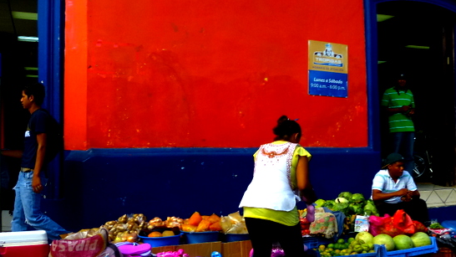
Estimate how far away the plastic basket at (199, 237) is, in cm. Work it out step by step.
Edges: (185, 238), (219, 236)
Physical size: about 34.6 cm
Size in the image = sqrt((219 - 185)^2 + (238 - 236)^2) = 34 px
Focal length: about 510 px
Distance = focal length * physical size / size in the image = 510 * 34.6 / 34 = 519.0 cm
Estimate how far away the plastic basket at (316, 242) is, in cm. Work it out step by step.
Edges: (303, 242), (334, 242)
Physical size: about 30.4 cm
Size in the image = 334 - 303 = 31 px
Distance = focal length * physical size / size in the image = 510 * 30.4 / 31 = 500.1 cm
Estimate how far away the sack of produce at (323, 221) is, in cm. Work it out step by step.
Edges: (323, 208), (323, 236)
Physical size: about 28.9 cm
Size in the image = 236 - 208 = 28 px
Distance = focal length * physical size / size in the image = 510 * 28.9 / 28 = 526.4 cm
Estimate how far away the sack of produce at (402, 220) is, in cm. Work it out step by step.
Edges: (402, 209), (402, 233)
Physical size: about 26.2 cm
Size in the image = 233 - 209 = 24 px
Distance = focal length * physical size / size in the image = 510 * 26.2 / 24 = 556.8 cm
